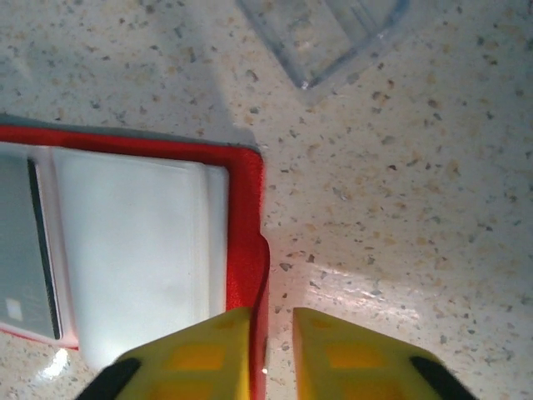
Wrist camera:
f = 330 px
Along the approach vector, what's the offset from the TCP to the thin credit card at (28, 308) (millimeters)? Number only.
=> 45
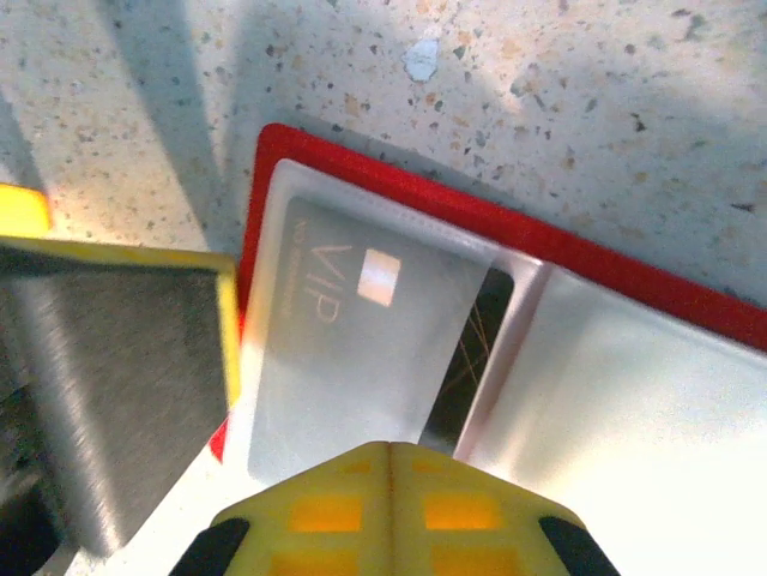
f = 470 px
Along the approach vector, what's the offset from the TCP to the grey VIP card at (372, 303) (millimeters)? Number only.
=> 26
